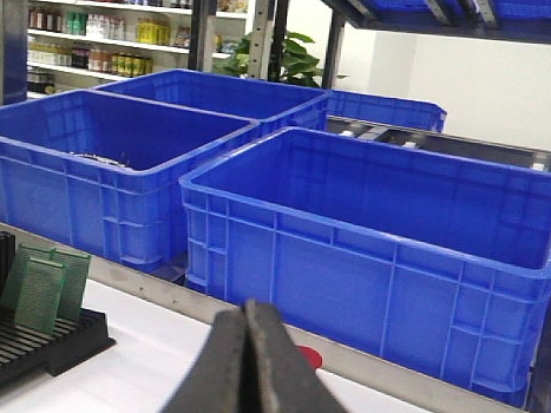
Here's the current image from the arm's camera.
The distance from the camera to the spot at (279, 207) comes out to 0.66m.
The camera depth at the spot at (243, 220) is 0.68m.
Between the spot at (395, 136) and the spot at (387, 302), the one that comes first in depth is the spot at (387, 302).
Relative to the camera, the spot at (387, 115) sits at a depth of 2.21m.
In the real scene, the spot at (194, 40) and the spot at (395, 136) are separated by 0.61m, point to point.
